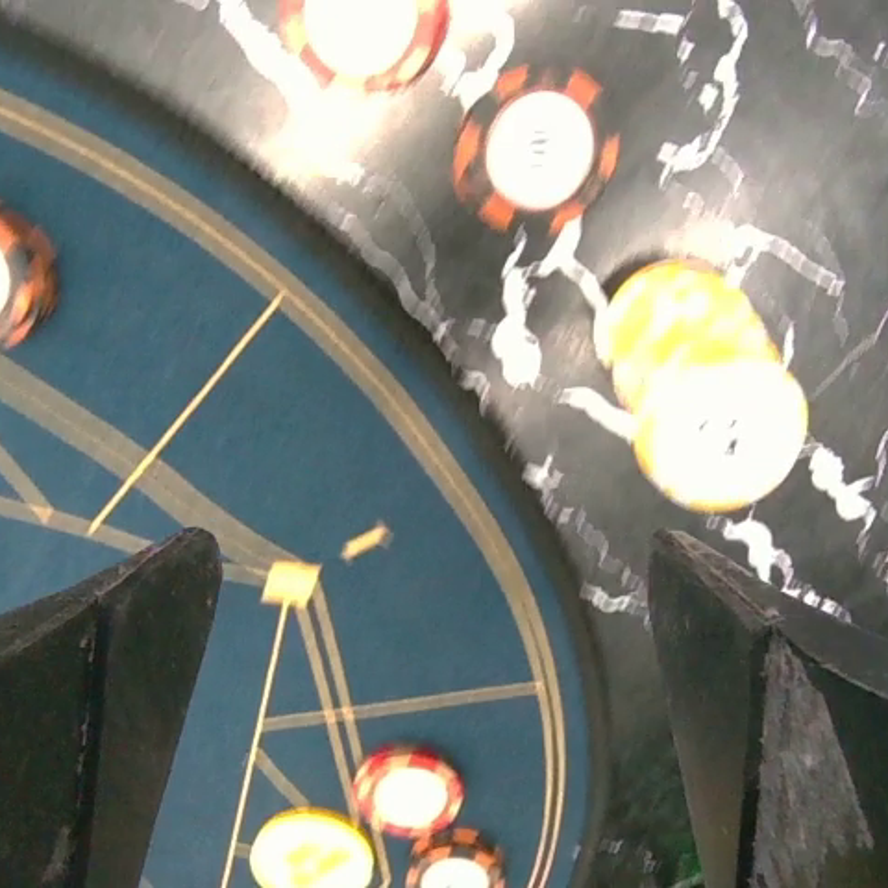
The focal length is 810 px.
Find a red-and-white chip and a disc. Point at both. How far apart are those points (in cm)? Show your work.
Red-and-white chip: pixel (406, 781), depth ≈ 30.8 cm
Disc: pixel (313, 851), depth ≈ 33.2 cm
Gap across the image ≈ 5.7 cm
Depth gap = 33.2 - 30.8 = 2.4 cm
Total distance = √(gap across the image² + depth gap²) = √(5.7² + 2.4²) = 6.2 cm
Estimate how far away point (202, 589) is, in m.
0.139
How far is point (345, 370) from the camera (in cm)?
24.7
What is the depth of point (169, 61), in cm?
21.8
